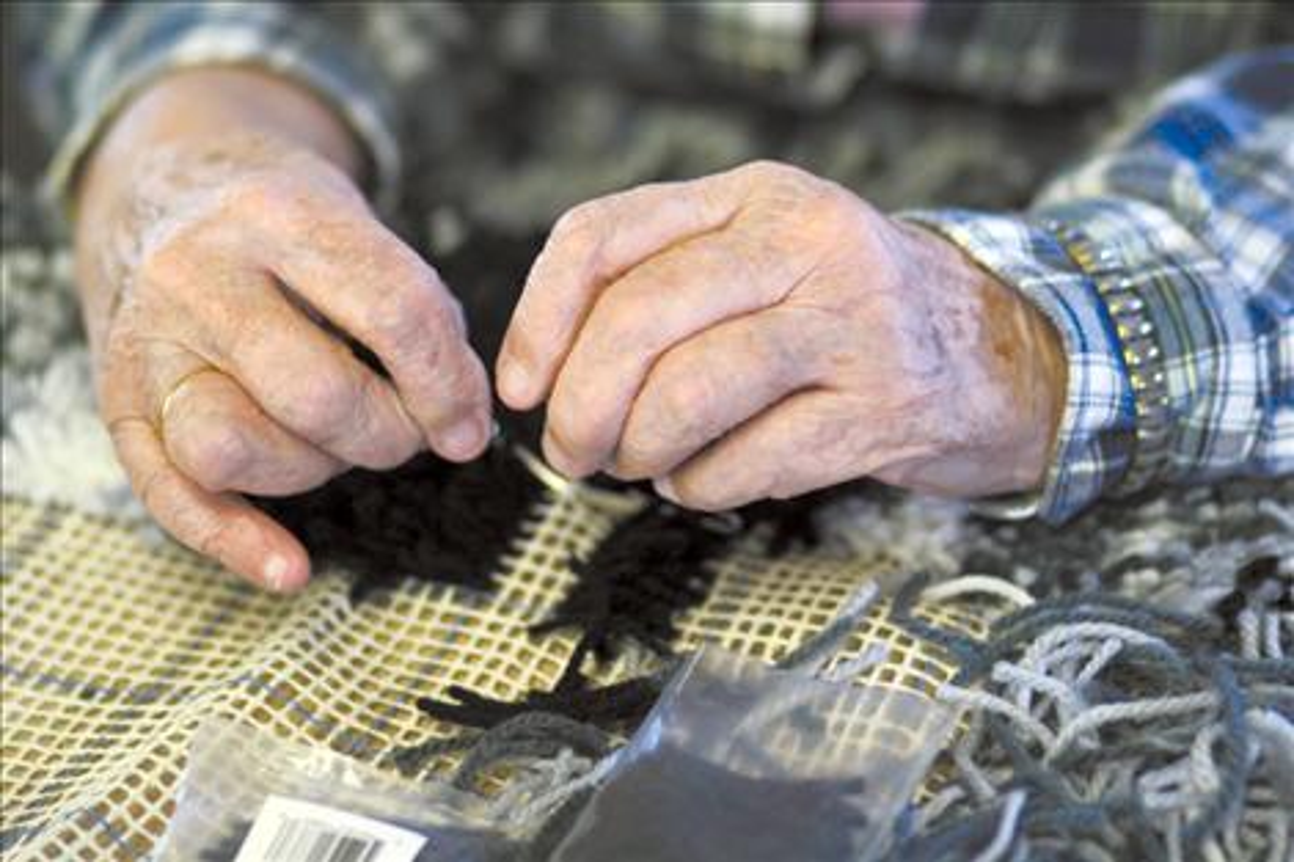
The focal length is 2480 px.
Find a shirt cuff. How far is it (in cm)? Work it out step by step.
Position in the image: (1086, 356)
Edges: (1011, 216), (1102, 494)
Span in the image = √((1102 - 1011)² + (494 - 216)²) = 293 px
Physical span ≈ 6.8 cm
Distance = focal length × physical span / span in the image = 2480 × 6.8 / 293 = 57.6 cm
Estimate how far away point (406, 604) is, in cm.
58.9
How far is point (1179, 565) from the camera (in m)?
0.578
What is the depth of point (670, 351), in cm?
53.2
